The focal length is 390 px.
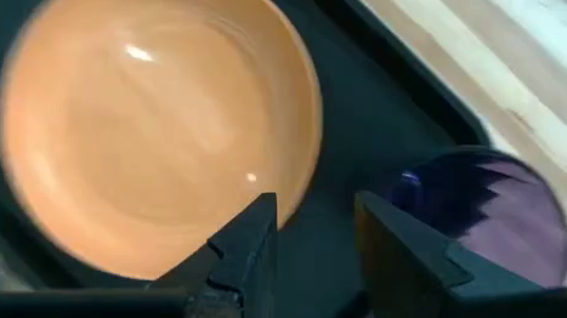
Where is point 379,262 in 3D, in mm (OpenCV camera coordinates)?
(21, 23, 87)

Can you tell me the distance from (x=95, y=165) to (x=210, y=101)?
0.372 feet

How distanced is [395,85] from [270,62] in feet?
0.35

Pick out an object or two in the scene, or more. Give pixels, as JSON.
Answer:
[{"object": "cup", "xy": [494, 223]}]

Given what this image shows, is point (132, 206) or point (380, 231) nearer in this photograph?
point (380, 231)

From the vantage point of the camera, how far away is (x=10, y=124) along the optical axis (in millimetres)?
305

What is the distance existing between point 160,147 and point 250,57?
107 millimetres

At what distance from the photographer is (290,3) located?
1.073ft

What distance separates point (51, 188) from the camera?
321mm

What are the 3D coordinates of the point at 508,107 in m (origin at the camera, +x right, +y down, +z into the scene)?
(0.189, -0.043, 0.327)

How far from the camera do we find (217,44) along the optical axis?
12.82 inches

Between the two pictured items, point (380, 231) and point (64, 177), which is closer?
point (380, 231)

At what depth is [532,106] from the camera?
0.33 m

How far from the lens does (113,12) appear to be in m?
0.32

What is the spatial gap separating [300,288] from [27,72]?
11.16 inches

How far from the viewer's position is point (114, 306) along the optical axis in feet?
0.11

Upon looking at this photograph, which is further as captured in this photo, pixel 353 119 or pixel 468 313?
pixel 353 119

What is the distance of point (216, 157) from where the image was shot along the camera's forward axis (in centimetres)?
33.2
